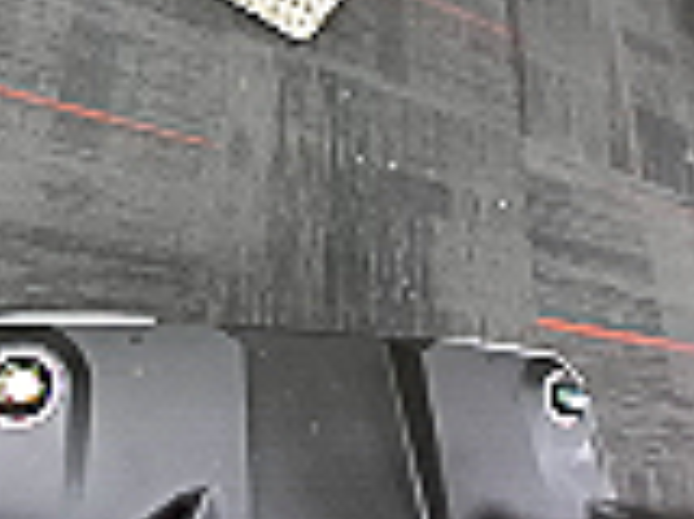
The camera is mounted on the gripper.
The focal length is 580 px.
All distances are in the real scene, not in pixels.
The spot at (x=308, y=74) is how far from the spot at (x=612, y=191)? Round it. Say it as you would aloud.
Seventy-five centimetres.
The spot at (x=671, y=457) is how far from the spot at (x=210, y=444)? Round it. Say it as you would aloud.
One hundred six centimetres.
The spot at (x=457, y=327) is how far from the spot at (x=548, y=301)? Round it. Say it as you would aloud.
Twenty-three centimetres.
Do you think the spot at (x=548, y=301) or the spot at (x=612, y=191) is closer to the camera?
The spot at (x=548, y=301).
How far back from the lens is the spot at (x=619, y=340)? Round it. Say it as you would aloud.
One hundred nineteen centimetres.
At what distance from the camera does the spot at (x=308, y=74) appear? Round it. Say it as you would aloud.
Ninety-seven centimetres.
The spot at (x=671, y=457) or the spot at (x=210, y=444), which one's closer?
The spot at (x=210, y=444).
